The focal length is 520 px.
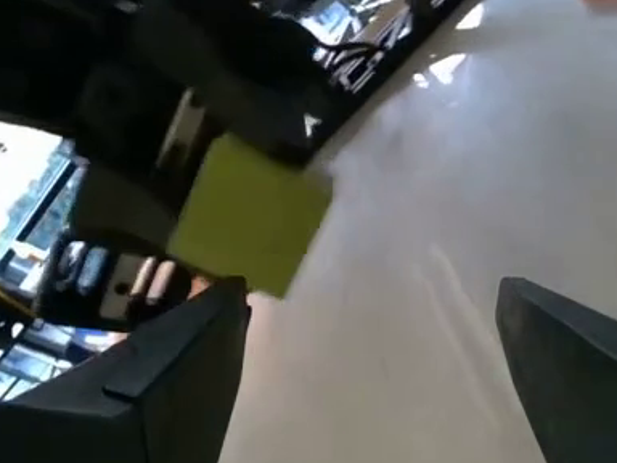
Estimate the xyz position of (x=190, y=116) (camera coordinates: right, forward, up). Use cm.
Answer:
(-4.2, 18.4, 4.1)

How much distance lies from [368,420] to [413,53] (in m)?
0.392

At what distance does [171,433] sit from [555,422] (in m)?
0.060

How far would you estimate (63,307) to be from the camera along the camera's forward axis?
19.5cm

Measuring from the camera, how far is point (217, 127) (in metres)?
0.187

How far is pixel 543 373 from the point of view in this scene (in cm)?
8.7

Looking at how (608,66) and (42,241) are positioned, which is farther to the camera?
(42,241)

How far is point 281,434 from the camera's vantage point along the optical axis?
41.7cm

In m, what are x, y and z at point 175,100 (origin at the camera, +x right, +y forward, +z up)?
(-0.048, 0.185, 0.047)

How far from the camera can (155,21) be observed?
0.504 feet

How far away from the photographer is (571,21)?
393mm

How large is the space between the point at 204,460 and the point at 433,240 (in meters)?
0.332

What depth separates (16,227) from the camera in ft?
11.114

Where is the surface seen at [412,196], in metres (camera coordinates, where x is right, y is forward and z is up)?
(0.088, 0.442, 0.030)

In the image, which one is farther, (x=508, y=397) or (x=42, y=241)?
(x=42, y=241)

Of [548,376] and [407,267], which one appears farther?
[407,267]

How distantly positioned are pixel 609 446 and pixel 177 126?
0.160m

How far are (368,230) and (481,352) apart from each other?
177mm

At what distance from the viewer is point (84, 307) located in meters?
0.200

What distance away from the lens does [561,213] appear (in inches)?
12.47

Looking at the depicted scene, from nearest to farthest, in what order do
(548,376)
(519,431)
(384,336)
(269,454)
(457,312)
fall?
(548,376)
(519,431)
(457,312)
(384,336)
(269,454)

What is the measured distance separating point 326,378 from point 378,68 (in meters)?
0.347

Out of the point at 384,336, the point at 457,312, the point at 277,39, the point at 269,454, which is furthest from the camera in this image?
the point at 269,454
